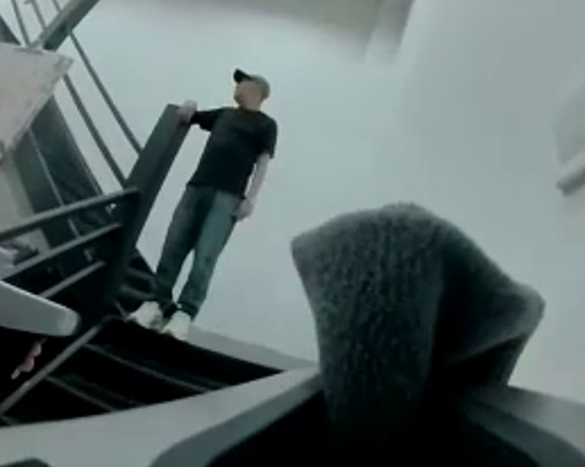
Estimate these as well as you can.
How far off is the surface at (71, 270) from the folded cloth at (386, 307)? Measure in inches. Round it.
78 in.
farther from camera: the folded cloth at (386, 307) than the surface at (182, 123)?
No.
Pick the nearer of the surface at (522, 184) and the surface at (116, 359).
The surface at (522, 184).
